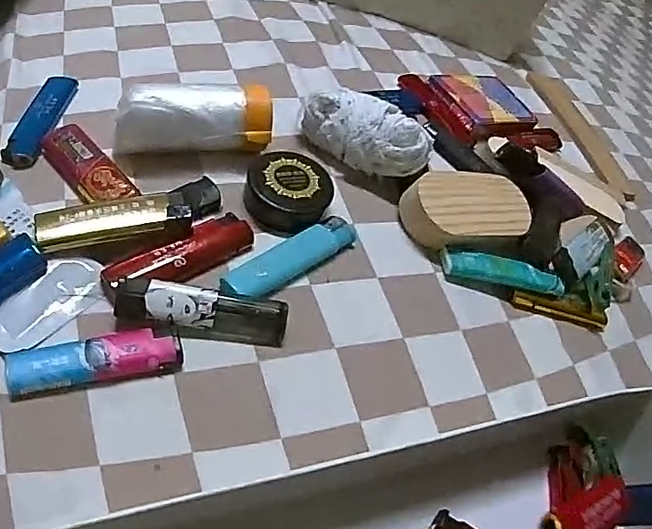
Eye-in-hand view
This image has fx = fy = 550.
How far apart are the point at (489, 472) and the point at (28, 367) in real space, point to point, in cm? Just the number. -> 22.2
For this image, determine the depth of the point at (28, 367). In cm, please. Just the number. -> 20.5
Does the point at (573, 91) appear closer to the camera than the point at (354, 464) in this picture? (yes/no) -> no
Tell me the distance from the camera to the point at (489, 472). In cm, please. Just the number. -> 25.0
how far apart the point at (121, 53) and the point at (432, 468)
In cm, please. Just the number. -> 34.6
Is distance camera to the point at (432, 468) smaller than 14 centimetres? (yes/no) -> no
